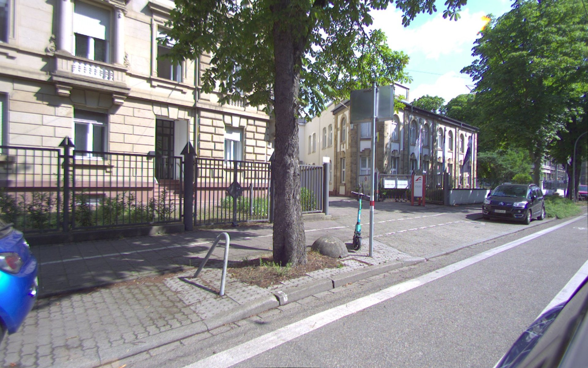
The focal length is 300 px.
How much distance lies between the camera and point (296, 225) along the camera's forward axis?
965cm

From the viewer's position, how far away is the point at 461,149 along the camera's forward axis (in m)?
34.5

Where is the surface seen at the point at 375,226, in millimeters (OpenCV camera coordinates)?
(2885, 1477, 10245)

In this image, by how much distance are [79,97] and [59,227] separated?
5.82m

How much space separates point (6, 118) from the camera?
10.4 meters

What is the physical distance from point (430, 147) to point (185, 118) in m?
24.2

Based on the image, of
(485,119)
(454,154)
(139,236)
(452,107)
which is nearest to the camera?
(139,236)

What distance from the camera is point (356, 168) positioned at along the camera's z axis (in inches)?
995

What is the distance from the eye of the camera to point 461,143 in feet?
112

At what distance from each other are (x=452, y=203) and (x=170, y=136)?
16890mm

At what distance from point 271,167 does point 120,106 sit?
860 cm

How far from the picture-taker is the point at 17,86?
10460mm

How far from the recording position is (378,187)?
817 inches

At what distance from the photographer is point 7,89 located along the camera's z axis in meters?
10.3

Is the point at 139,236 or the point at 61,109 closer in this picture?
the point at 139,236

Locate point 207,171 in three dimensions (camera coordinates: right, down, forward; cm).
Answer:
(-402, -41, 1470)

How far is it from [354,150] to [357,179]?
94.6 inches

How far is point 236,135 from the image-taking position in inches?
630

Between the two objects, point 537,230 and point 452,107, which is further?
point 452,107

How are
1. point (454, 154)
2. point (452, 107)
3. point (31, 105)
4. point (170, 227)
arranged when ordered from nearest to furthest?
point (170, 227)
point (31, 105)
point (454, 154)
point (452, 107)

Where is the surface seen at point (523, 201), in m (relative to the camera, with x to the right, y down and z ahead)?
(9.72, 0.84, 12.68)

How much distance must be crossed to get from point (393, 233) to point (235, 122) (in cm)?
991

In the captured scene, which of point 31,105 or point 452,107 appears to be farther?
point 452,107
